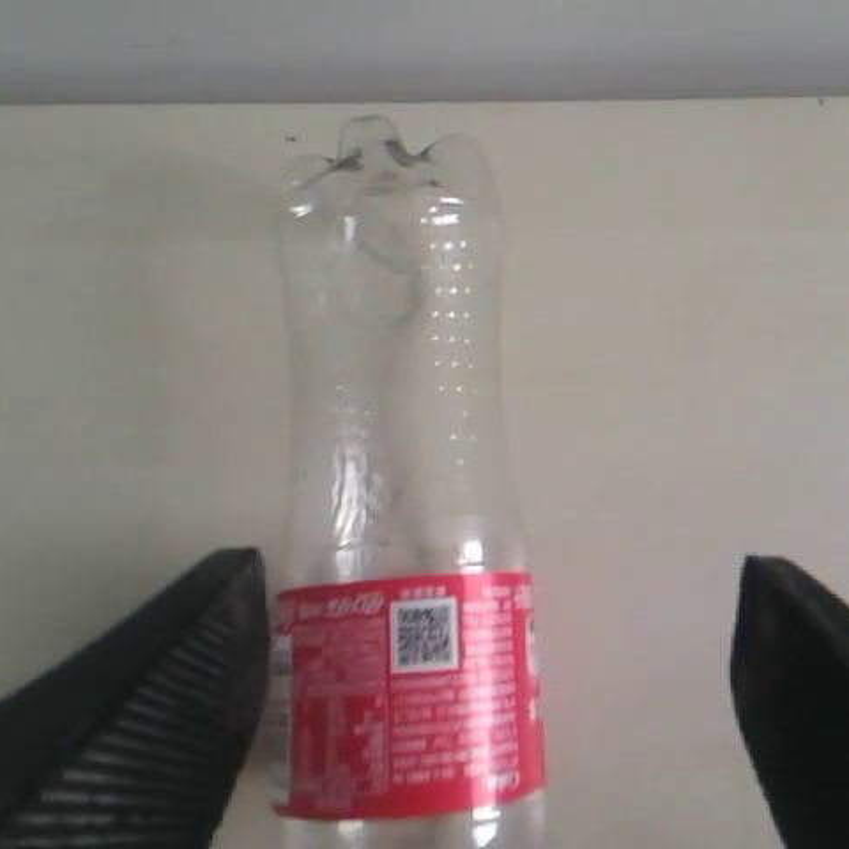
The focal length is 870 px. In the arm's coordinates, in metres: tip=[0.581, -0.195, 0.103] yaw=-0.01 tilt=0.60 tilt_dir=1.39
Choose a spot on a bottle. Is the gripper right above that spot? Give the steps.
Bottle: at (409, 738)
Spot straight below the gripper: (471, 606)
Error right in the image ≈ -0.013 m
Error up in the image ≈ -0.025 m
Image right, in the arm's axes = (cos(yaw), sin(yaw)) = (cos(-0.01), sin(-0.01)) = (1.000, -0.010)
Image up, in the arm's axes = (-sin(yaw), cos(yaw)) = (0.010, 1.000)
Move = error right · image right + error up · image up = -0.013 · (1.000, -0.010) + (-0.025) · (0.010, 1.000) = (-0.013, -0.025) m
Target = tip + move = (0.581, -0.195) + (-0.013, -0.025) = (0.568, -0.220) m
Length of the move = √((-0.013)² + (-0.025)²) = 0.028 m
Lined up (within 0.02 m)? 0.028 ≥ 0.02, so no
